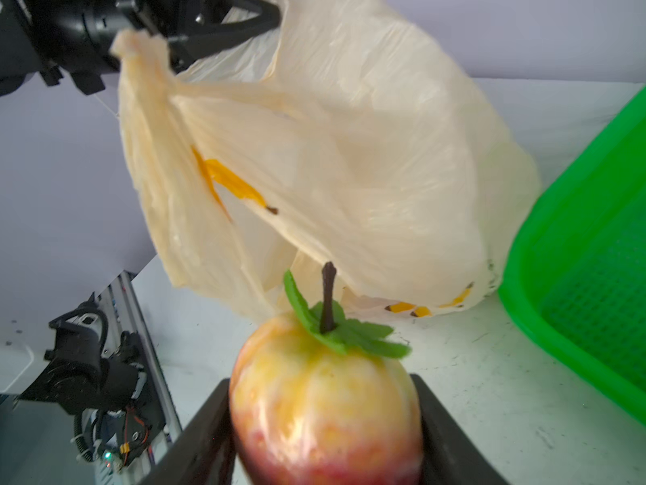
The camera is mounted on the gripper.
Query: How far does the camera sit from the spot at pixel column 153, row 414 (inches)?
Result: approximately 15.6 in
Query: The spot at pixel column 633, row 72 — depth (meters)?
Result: approximately 0.364 m
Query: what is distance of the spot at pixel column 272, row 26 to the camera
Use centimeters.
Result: approximately 21.8 cm
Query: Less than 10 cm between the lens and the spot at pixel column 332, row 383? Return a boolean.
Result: true
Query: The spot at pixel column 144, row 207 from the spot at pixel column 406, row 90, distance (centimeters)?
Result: approximately 16.0 cm
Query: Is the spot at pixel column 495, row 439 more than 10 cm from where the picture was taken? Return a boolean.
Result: true
